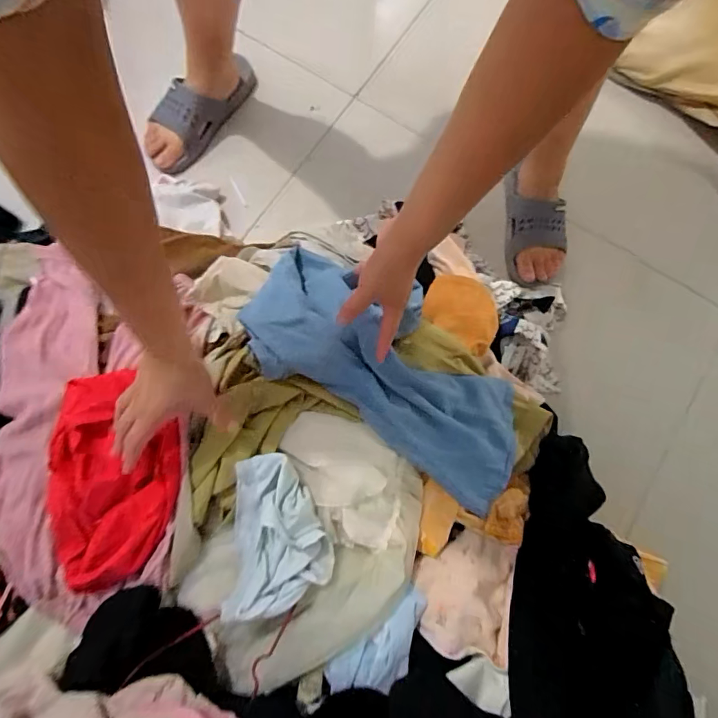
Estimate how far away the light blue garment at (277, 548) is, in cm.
51.7
